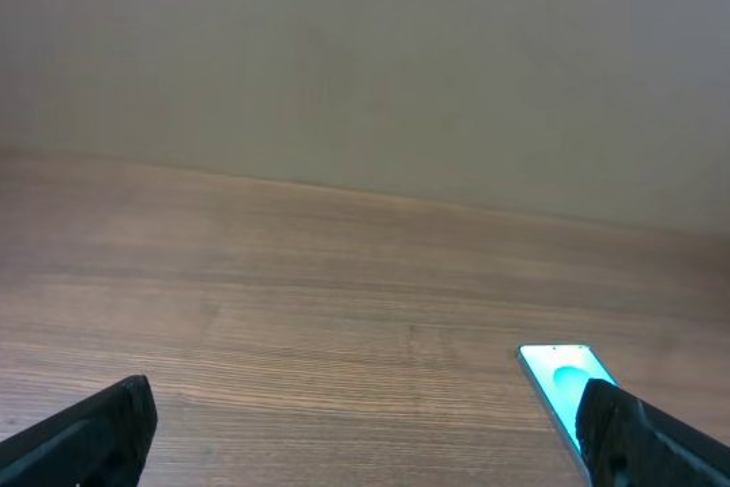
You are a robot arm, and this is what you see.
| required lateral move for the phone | right |
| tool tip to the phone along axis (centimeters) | 21 |
